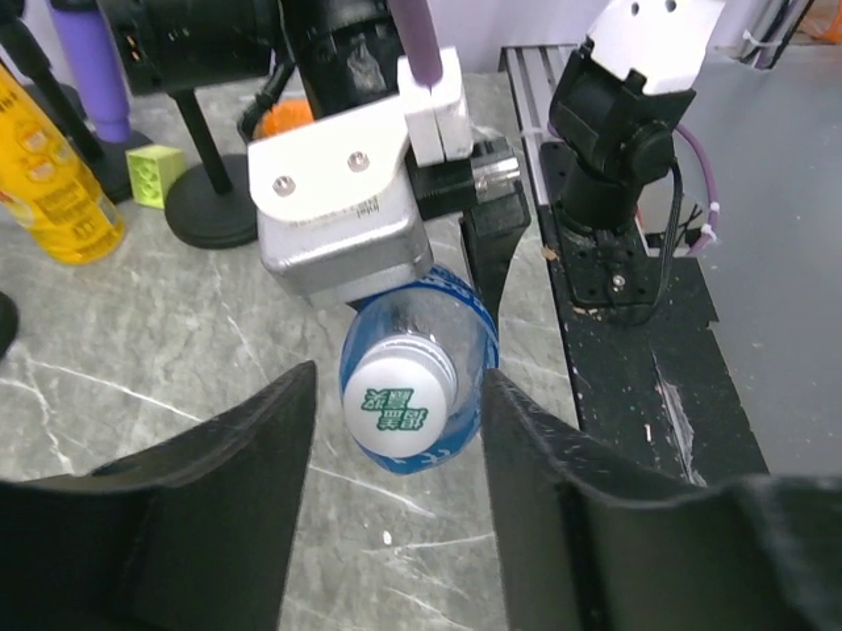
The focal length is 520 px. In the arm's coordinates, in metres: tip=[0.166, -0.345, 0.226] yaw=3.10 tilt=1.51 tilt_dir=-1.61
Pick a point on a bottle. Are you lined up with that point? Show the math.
Bottle: at (419, 351)
Where the gripper would land, going straight down: (398, 379)
Error right in the image ≈ 0.006 m
Error up in the image ≈ 0.004 m
Image right, in the arm's axes = (cos(yaw), sin(yaw)) = (cos(3.10), sin(3.10)) = (-0.999, 0.042)
Image up, in the arm's axes = (-sin(yaw), cos(yaw)) = (-0.042, -0.999)
Move = error right × image right + error up × image up = 0.006 × (-0.999, 0.042) + 0.004 × (-0.042, -0.999) = (-0.006, -0.004) m
Target = tip + move = (0.166, -0.345) + (-0.006, -0.004) = (0.160, -0.349) m
Length of the move = √((-0.006)² + (-0.004)²) = 0.007 m
Lined up (within 0.02 m)? 0.007 < 0.02, so yes
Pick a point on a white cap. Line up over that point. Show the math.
White cap: at (399, 397)
Where the gripper would land, going straight down: (398, 379)
Error right in the image ≈ 0.001 m
Error up in the image ≈ -0.009 m
Image right, in the arm's axes = (cos(yaw), sin(yaw)) = (cos(3.10), sin(3.10)) = (-0.999, 0.042)
Image up, in the arm's axes = (-sin(yaw), cos(yaw)) = (-0.042, -0.999)
Move = error right × image right + error up × image up = 0.001 × (-0.999, 0.042) + (-0.009) × (-0.042, -0.999) = (-0.001, 0.009) m
Target = tip + move = (0.166, -0.345) + (-0.001, 0.009) = (0.165, -0.336) m
Length of the move = √((-0.001)² + 0.009²) = 0.009 m
Lined up before the move (within 0.02 m)? 0.009 < 0.02, so yes
